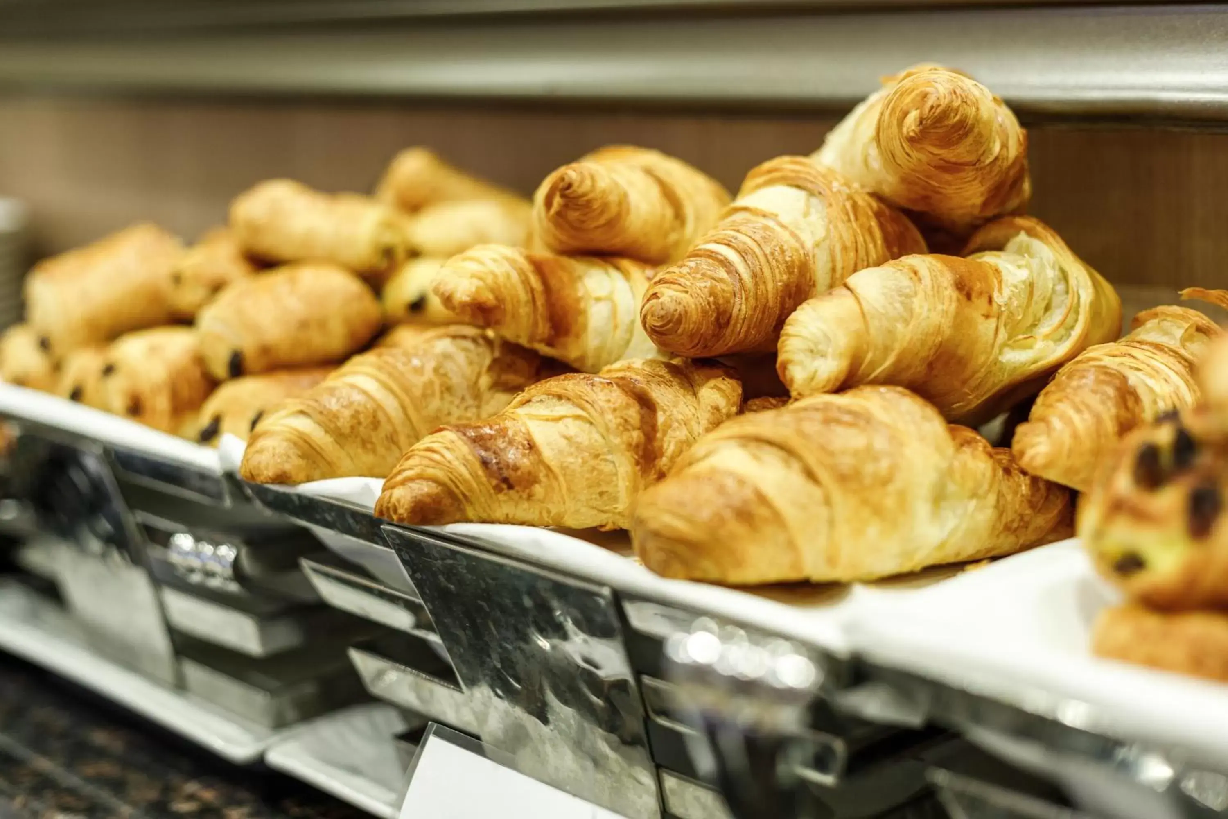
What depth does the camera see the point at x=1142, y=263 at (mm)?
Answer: 741 mm
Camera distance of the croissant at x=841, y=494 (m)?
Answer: 0.565 m
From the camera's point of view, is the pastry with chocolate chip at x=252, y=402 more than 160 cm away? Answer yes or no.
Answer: No
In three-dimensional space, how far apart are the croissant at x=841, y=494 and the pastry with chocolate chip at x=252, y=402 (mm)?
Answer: 335 mm
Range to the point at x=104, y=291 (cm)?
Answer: 93.6 cm
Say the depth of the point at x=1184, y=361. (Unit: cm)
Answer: 61.0 cm
